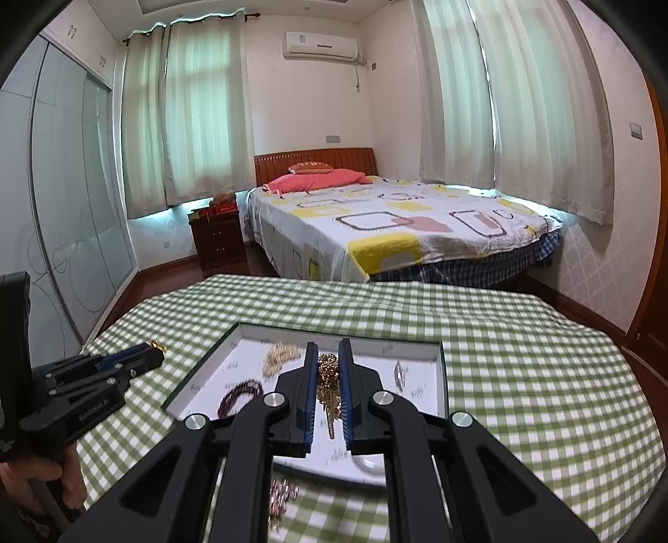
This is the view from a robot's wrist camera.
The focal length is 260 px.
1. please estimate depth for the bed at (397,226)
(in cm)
About 76.5cm
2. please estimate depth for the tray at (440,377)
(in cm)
About 29.2cm
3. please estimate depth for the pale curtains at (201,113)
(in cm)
About 179.9cm
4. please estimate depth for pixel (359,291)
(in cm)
About 56.9cm
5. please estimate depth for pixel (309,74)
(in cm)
About 206.9cm
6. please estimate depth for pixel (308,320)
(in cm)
About 46.8cm
